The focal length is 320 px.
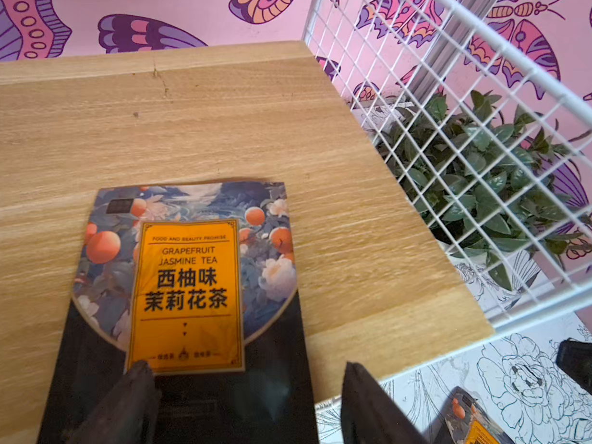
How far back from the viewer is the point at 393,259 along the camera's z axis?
0.483ft

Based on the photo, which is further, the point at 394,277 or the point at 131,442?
the point at 394,277

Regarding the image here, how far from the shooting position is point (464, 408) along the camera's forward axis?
0.378 metres

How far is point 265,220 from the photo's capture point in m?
0.135

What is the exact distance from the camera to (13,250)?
4.34 inches

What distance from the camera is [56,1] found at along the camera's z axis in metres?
0.310

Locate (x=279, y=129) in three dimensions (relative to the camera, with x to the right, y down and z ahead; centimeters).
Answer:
(-1.0, -4.7, 17.2)

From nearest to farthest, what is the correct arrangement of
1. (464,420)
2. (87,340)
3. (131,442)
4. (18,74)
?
(131,442) < (87,340) < (18,74) < (464,420)

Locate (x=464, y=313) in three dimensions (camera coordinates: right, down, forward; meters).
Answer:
(0.065, 0.033, 0.143)

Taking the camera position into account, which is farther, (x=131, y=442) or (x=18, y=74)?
(x=18, y=74)

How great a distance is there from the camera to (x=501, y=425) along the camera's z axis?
38.8 cm

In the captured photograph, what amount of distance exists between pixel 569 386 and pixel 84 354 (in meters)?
0.517

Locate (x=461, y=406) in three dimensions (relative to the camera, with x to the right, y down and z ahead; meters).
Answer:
(0.167, 0.177, 0.378)

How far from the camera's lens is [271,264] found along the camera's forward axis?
12.5 centimetres

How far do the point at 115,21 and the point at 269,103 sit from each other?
312 mm

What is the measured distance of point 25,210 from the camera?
0.118 metres

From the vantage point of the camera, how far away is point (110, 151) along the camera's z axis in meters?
0.141

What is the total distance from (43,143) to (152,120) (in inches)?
2.01

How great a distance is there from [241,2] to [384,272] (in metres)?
0.401

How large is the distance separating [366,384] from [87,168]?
136 mm

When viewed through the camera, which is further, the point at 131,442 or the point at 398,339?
the point at 398,339

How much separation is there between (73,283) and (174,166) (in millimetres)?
63

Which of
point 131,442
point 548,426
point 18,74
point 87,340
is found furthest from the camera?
point 548,426
